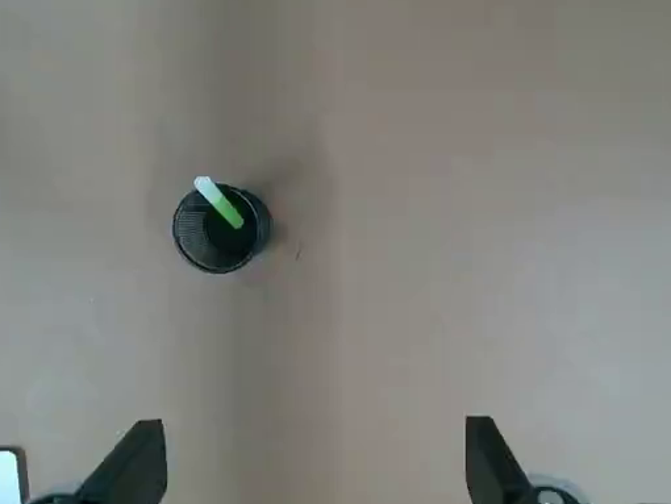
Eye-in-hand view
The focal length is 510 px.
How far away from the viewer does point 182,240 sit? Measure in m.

I'd estimate 0.522 m.

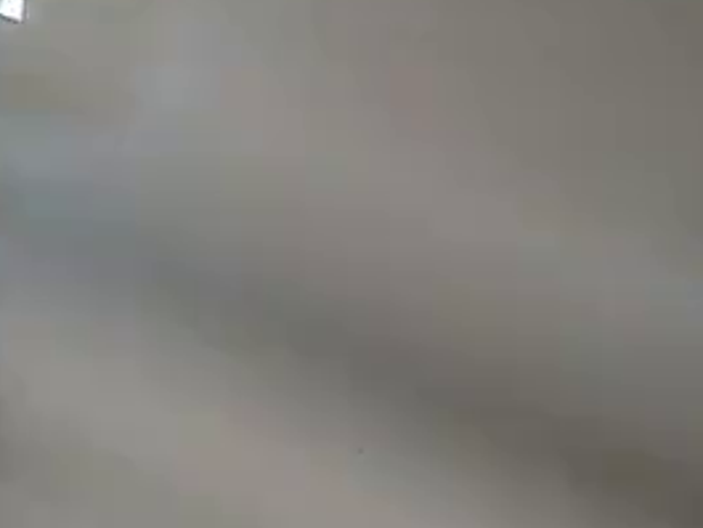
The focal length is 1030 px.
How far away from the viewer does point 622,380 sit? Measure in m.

I'd estimate 0.562 m.

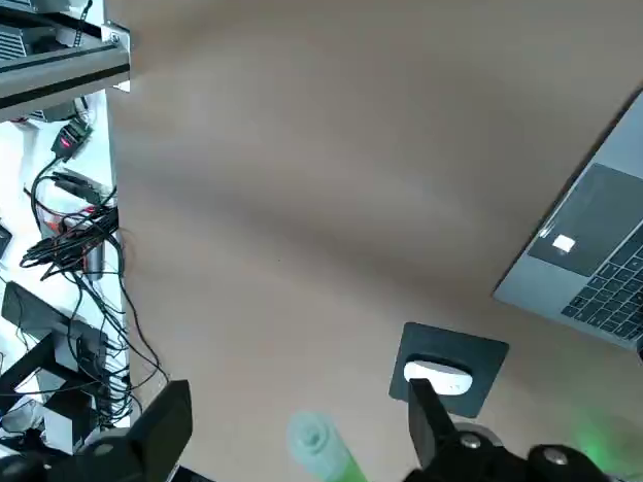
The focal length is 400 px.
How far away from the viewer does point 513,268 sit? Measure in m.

I'd estimate 0.530 m.

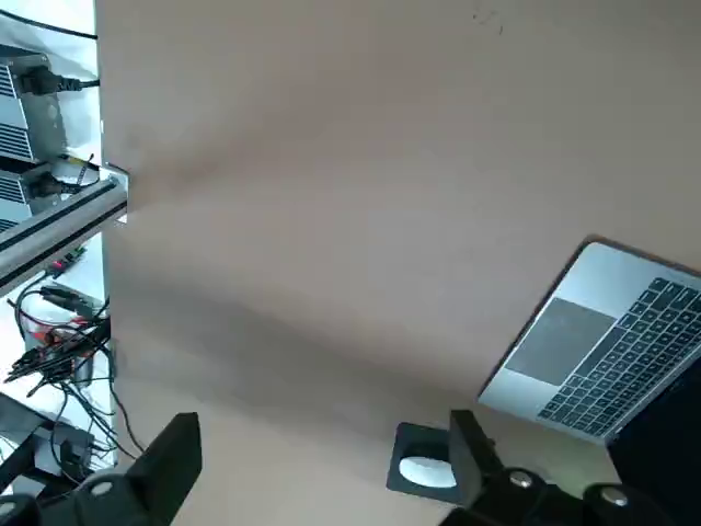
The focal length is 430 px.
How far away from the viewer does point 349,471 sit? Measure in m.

I'd estimate 0.821 m.

